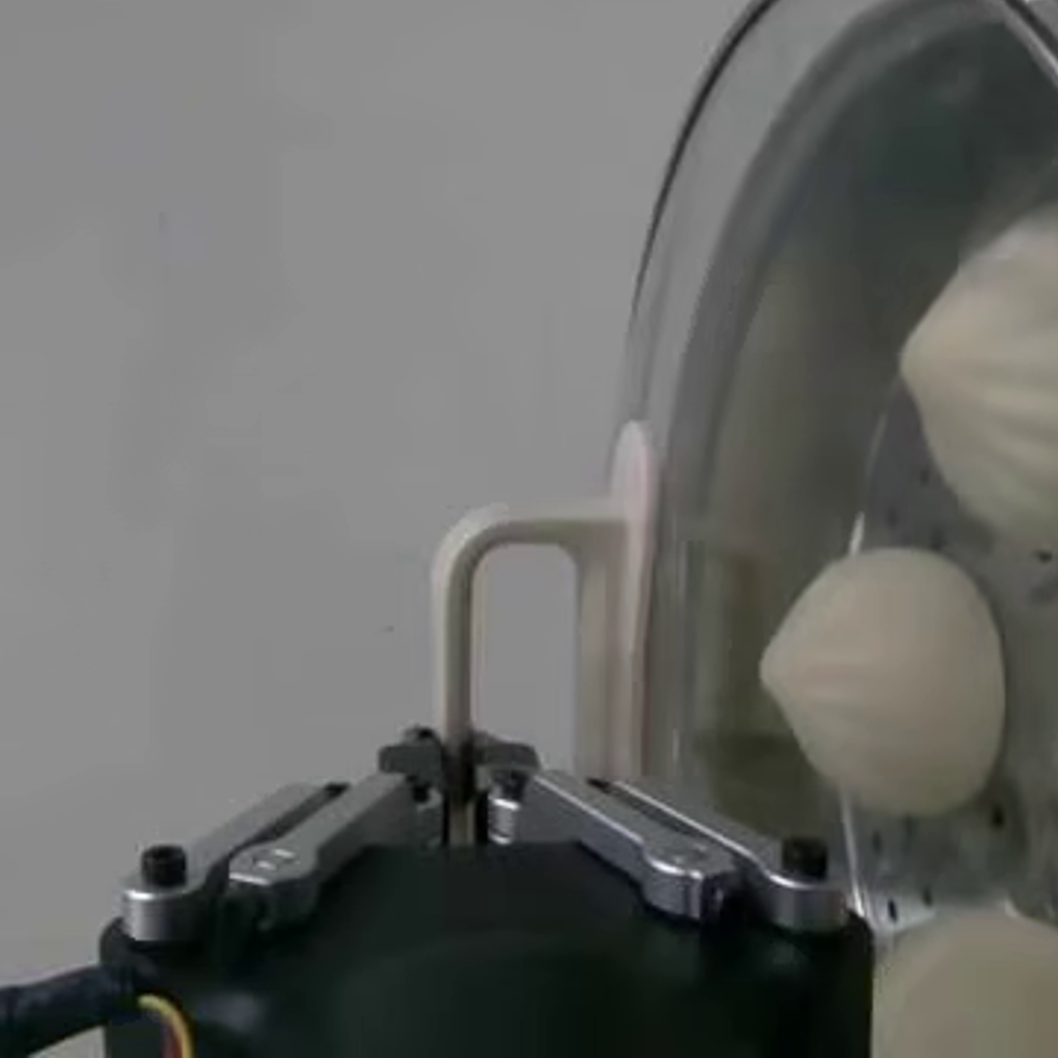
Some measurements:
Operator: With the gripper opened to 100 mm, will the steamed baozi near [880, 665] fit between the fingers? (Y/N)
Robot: Y.
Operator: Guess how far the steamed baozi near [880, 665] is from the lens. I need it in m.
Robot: About 0.270 m.
